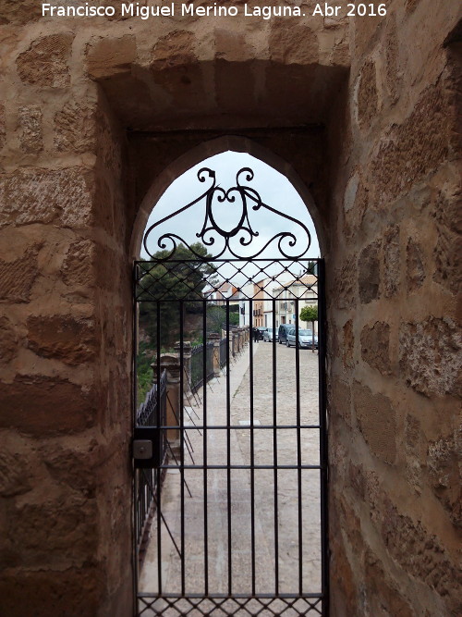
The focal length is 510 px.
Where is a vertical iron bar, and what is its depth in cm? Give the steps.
Location: (251, 458)
Edge pixels: (251, 302), (254, 594)
Apparent size = √((254 − 251)² + (594 − 302)²) = 292 px
Real size ≈ 143.6 cm
Distance = focal length × real size / apparent size = 510 × 143.6 / 292 = 250.8 cm
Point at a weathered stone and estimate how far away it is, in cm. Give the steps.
Location: (411, 148)
Edge pixels: (375, 205), (443, 93)
Apparent size = √((443 − 375)² + (205 − 93)²) = 131 px
Real size ≈ 40.4 cm
Distance = focal length × real size / apparent size = 510 × 40.4 / 131 = 157.3 cm
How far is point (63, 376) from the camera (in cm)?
203.3
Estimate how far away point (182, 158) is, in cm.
255.6
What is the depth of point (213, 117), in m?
2.445
